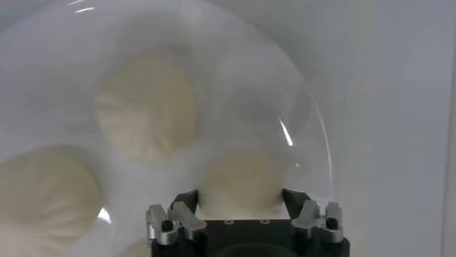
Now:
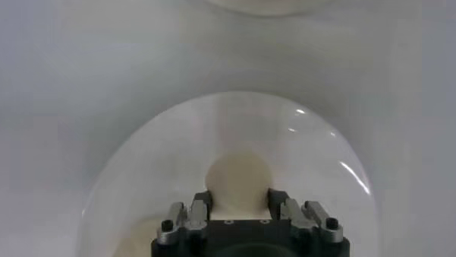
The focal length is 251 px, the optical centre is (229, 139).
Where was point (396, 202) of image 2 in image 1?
[350, 145]
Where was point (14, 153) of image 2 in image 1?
out of view
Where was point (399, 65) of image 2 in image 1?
out of view
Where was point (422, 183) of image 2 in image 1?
[380, 125]
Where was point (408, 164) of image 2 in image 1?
[364, 102]
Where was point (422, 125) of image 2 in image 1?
[379, 57]
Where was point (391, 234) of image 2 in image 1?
[344, 183]
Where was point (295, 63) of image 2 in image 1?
out of view
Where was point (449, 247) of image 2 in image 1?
[409, 199]
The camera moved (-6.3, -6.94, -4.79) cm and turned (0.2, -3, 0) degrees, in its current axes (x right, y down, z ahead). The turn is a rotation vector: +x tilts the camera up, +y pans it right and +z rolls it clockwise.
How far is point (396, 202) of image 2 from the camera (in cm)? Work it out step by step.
In image 1: (350, 145)
Lens distortion: small
With the camera's turn undone = (350, 145) rotated by (-0.2, 3, 0) degrees = (367, 146)
Shift in y = 146 - 202 = -56 px
Pixels from centre = 146 - 139 = 7 px
Depth = (focal length * move down - pixels from centre * move ahead) / shift = (251 * (-6.94) - 7 * (-4.79)) / (-56) = (-1741.94 - (-33.53)) / (-56) = -1708.41 / (-56) = 30.5 cm
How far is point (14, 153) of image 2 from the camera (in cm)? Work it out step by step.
In image 1: out of view, so can't triangulate
Depth ~ 23.3 cm
